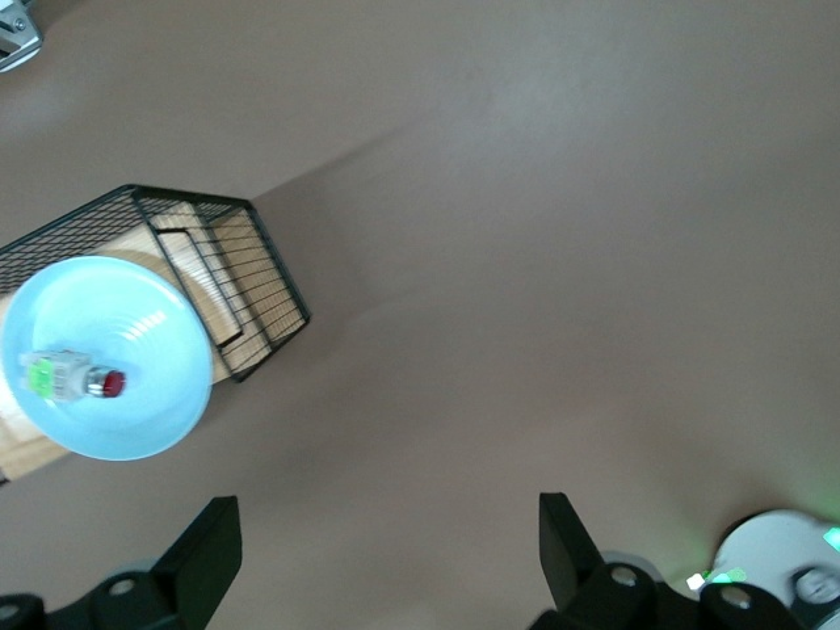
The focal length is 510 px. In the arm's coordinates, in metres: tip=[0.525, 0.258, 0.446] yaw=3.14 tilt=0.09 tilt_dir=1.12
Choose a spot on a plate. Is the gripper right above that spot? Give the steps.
Plate: at (100, 307)
Spot straight below the gripper: (424, 294)
Error right in the picture ≈ -0.276 m
Error up in the picture ≈ 0.017 m (as if seen from straight overhead; perspective puts the point's pixel below the landing spot)
Picture right, in the arm's axes = (cos(yaw), sin(yaw)) = (cos(3.14), sin(3.14)) = (-1.000, 0.002)
Picture up, in the arm's axes = (-sin(yaw), cos(yaw)) = (-0.002, -1.000)
Move = error right × picture right + error up × picture up = -0.276 × (-1.000, 0.002) + 0.017 × (-0.002, -1.000) = (0.276, -0.018) m
New position = tip + move = (0.525, 0.258) + (0.276, -0.018) = (0.801, 0.240) m
Length of the move = √(0.276² + (-0.018)²) = 0.277 m
Lined up (within 0.02 m)? 0.277 ≥ 0.02, so no
